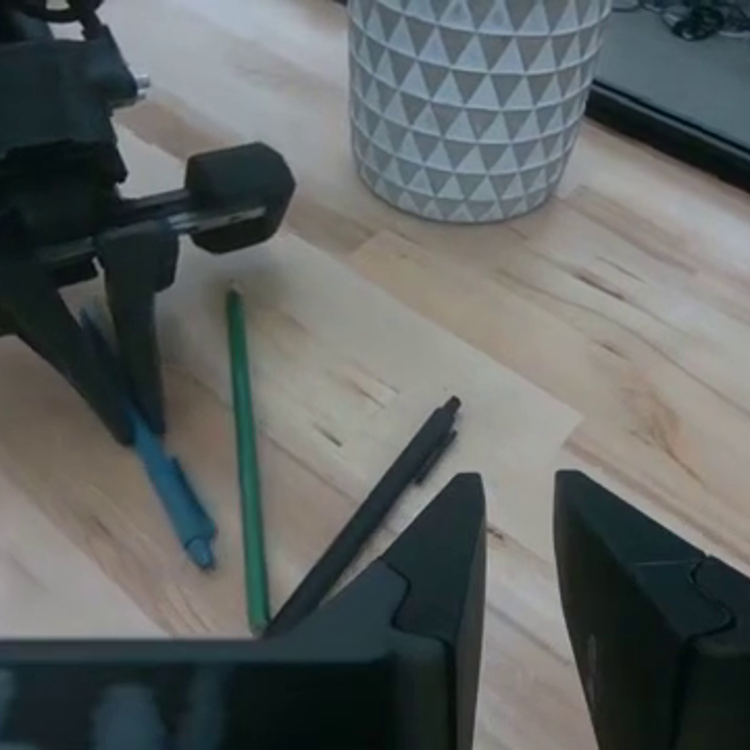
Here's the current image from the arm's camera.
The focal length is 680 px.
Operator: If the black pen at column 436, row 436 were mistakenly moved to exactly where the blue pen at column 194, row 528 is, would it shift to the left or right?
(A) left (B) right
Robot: (A)
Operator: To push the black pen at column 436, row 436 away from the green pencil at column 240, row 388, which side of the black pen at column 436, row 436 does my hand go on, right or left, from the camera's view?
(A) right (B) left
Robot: (B)
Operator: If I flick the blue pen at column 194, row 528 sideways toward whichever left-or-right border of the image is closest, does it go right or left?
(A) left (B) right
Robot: (A)
